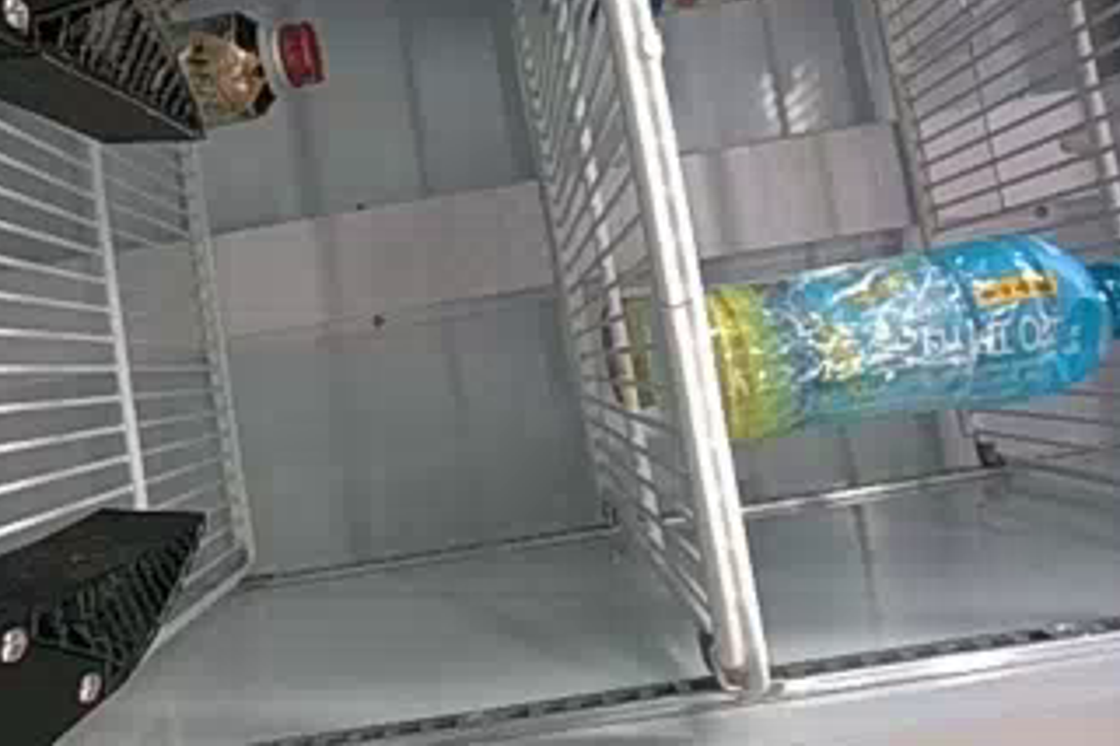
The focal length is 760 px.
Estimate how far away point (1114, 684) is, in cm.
25.6
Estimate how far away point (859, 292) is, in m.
0.298
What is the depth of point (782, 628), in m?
0.332
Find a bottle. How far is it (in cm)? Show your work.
Location: (978, 323)
Edge pixels: (942, 251), (968, 406)
Span in pixels = sqrt((968 - 942)**2 + (406 - 251)**2) = 157 px
Actual span ~ 6.3 cm
Distance from the camera = focal length * actual span / span in pixels = 760 * 6.3 / 157 = 30.5 cm
